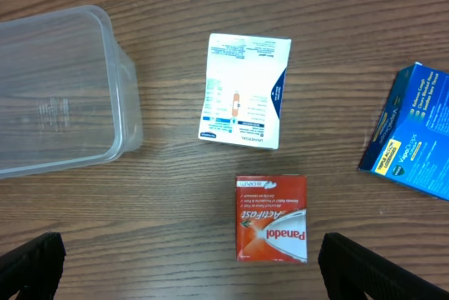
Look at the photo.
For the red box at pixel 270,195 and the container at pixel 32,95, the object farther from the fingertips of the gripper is the container.
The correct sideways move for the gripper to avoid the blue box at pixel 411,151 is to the left.
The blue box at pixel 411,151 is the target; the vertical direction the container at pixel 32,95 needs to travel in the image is down.
